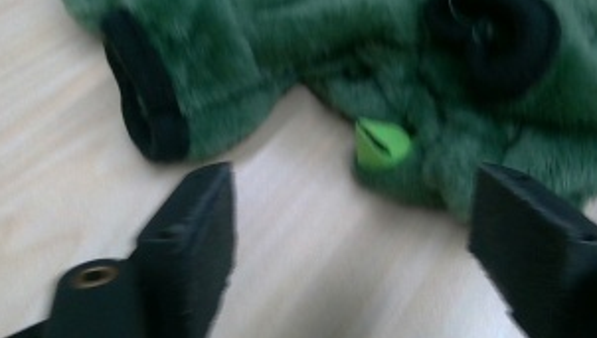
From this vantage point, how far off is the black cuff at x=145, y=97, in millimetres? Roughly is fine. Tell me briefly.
Looks like 141 millimetres.
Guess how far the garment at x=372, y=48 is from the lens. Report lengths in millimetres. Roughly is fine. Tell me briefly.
It's roughly 153 millimetres from the lens.
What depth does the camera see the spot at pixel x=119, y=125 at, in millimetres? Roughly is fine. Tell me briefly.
165 millimetres, roughly.
